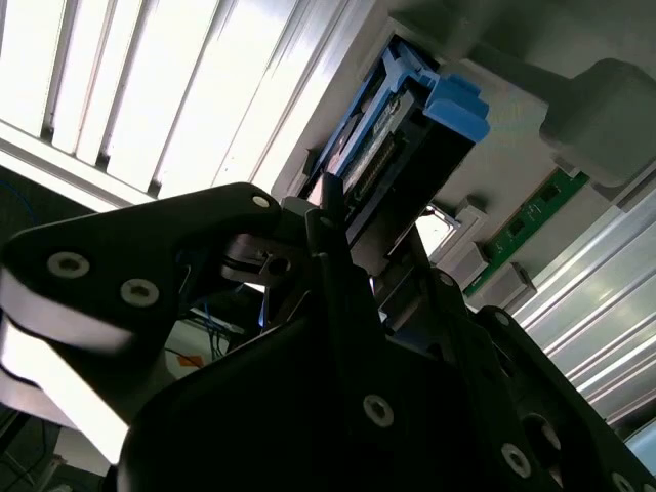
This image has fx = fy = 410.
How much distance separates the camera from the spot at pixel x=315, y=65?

About 244 mm.

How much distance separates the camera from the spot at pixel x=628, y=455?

About 87 mm.

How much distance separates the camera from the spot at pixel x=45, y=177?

About 296 mm.

